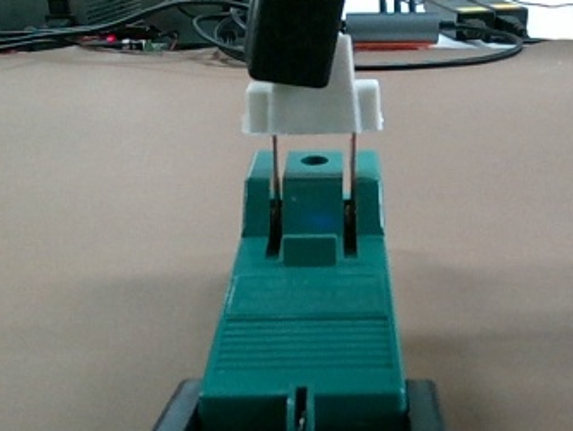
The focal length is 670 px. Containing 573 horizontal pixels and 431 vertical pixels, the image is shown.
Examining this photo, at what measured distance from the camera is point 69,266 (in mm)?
261

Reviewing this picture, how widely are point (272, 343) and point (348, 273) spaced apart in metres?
0.03

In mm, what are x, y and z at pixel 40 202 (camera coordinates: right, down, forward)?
(-113, -6, 322)

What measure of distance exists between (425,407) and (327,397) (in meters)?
0.02

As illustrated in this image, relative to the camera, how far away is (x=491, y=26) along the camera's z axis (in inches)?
27.73

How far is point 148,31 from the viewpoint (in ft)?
2.24

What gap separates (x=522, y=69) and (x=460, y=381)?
0.41 metres

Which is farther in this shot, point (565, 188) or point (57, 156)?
point (57, 156)

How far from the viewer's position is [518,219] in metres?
0.27

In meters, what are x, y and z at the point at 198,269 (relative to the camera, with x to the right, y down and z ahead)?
(-0.032, 0.020, 0.253)

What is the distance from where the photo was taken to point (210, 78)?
543mm

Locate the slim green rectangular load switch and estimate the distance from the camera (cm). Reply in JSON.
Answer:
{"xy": [305, 356], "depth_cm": 14.8}

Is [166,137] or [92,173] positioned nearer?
[92,173]

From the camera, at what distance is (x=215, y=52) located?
645mm

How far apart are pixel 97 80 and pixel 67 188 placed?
24.8cm

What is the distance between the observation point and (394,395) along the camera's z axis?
0.14 metres

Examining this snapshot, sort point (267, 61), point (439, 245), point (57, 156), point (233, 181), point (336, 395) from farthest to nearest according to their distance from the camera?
point (57, 156) > point (233, 181) > point (439, 245) > point (267, 61) > point (336, 395)

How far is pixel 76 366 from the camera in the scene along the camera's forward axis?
0.668ft
